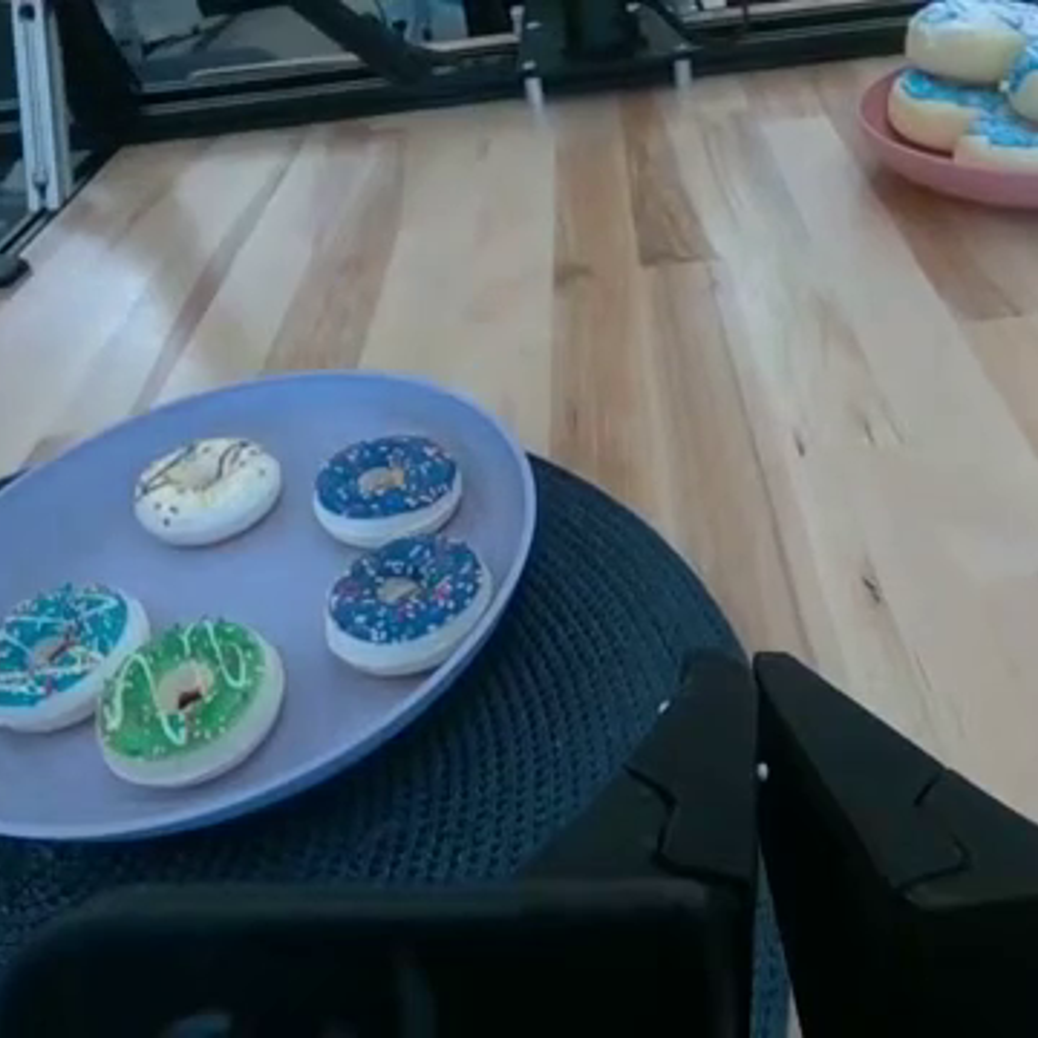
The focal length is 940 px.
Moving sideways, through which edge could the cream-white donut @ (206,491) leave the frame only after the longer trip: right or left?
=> right
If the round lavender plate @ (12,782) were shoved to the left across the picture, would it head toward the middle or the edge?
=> the edge
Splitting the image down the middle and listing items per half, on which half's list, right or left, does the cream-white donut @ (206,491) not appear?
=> right
